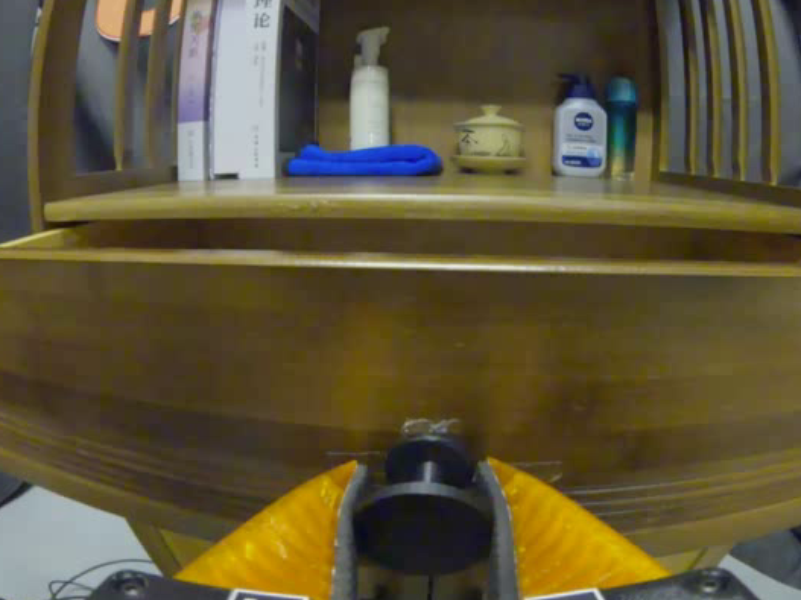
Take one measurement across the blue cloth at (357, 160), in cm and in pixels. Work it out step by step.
Real size ~ 14.1 cm
Opposite edges: (291, 160), (440, 160)
Apparent size = 440 - 291 = 149 px
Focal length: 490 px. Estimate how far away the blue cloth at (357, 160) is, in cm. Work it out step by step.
Distance from the camera = focal length * real size / apparent size = 490 * 14.1 / 149 = 46.4 cm
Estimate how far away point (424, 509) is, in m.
0.098
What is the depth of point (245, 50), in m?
0.393
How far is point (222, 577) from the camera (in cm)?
7.1
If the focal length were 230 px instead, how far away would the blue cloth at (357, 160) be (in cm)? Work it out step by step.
Distance from the camera = focal length * real size / apparent size = 230 * 14.1 / 149 = 21.8 cm
